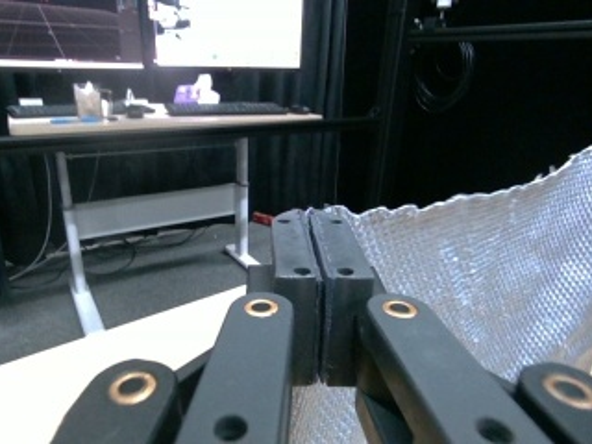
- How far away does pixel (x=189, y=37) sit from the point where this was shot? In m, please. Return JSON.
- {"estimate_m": 1.45}
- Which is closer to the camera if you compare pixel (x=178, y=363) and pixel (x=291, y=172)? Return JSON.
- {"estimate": "pixel (x=178, y=363)"}
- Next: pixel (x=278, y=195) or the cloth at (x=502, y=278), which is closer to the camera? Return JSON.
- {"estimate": "cloth at (x=502, y=278)"}
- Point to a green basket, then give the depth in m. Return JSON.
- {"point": null, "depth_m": null}
